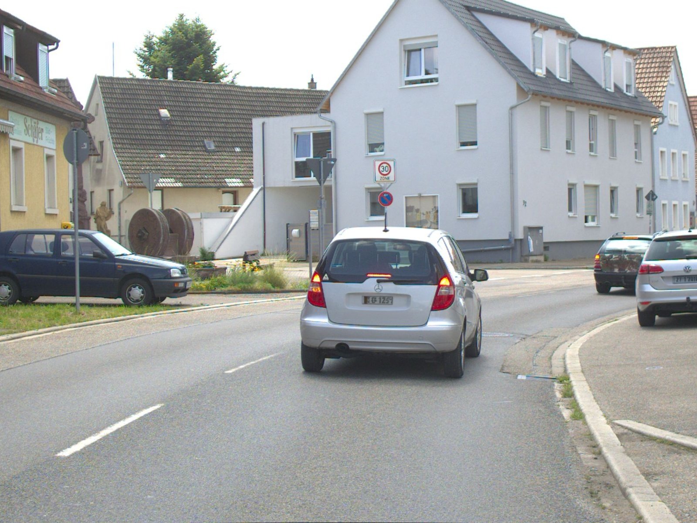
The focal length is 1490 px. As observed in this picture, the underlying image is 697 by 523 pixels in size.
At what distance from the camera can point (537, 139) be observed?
185 ft

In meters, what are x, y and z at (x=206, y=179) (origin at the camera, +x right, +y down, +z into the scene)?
(-7.37, -4.24, 77.34)

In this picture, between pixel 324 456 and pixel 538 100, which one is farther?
pixel 538 100

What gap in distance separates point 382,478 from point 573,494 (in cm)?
124

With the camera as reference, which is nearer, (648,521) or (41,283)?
(648,521)

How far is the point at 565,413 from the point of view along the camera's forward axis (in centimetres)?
1291

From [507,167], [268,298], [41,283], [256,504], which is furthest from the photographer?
[507,167]

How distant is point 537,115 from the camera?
56.7m

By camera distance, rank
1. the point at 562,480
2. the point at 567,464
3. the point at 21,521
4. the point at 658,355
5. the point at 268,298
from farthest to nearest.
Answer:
the point at 268,298
the point at 658,355
the point at 567,464
the point at 562,480
the point at 21,521

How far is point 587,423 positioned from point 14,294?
1708 cm

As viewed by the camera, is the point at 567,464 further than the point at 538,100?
No

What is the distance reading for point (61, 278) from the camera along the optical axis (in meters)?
27.2

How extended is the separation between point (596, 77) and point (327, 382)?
5029 cm

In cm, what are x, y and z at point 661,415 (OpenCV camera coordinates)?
(259, 126, 1237)

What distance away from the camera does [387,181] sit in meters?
57.7

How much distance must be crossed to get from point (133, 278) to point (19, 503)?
19.1 m

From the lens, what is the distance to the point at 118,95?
79.0 m

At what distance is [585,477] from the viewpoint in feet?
31.4

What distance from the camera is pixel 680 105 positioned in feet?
238

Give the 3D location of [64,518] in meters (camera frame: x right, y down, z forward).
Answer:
(-1.50, 1.34, 7.85)

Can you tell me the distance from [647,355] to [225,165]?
62.1 meters

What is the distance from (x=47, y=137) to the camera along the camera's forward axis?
40961 millimetres

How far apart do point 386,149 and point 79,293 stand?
33986 mm
